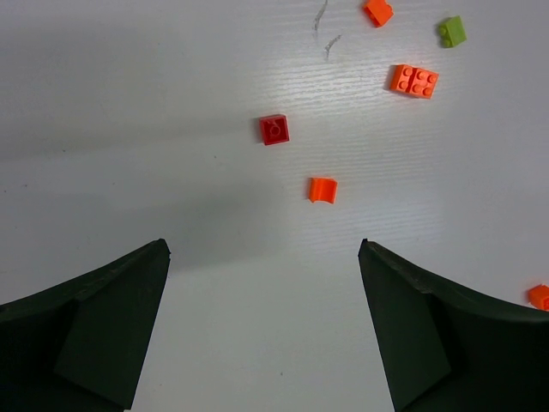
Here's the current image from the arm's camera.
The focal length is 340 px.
Relative to the jaws, the side-to-side position of the red lego at x=273, y=126 is 0.5 centimetres to the right.
For the fingers to line up with the orange lego at x=322, y=188, the hand should shift 3.9 centimetres to the right.
Depth-wise, along the approach, the lime-green brick lies in front of the fingers by 13.7 centimetres.
The distance between the lens and the red lego at x=273, y=126 is 20.7 centimetres.
The arm's lateral step to align the jaws with the lime-green brick is 11.7 centimetres to the right.
